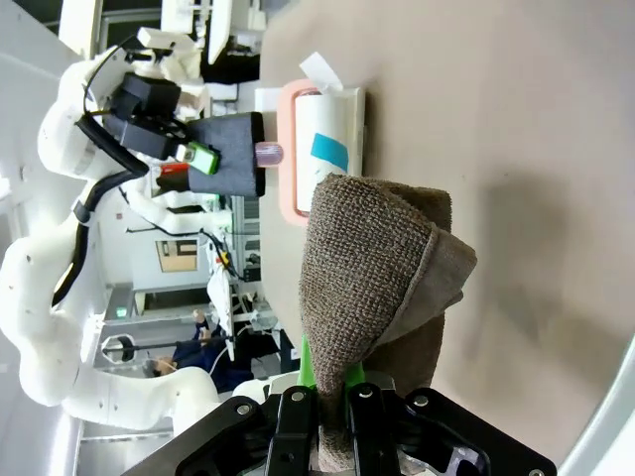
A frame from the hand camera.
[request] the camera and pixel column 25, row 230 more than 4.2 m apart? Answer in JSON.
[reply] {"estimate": false}
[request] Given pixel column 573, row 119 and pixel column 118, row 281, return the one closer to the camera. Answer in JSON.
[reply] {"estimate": "pixel column 573, row 119"}
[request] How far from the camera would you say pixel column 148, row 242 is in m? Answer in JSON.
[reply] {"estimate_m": 4.36}
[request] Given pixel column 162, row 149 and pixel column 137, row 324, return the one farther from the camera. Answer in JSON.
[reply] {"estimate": "pixel column 137, row 324"}
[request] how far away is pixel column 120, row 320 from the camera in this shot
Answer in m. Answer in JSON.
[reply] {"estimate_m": 4.18}
